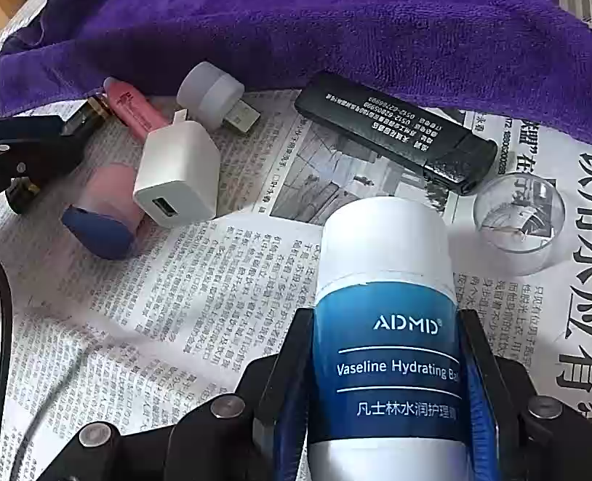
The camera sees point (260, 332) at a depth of 6 in.
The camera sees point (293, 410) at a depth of 3 in.
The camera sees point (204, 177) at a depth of 6 in.
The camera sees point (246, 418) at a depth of 3 in.
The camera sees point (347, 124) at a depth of 6 in.
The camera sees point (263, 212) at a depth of 6 in.
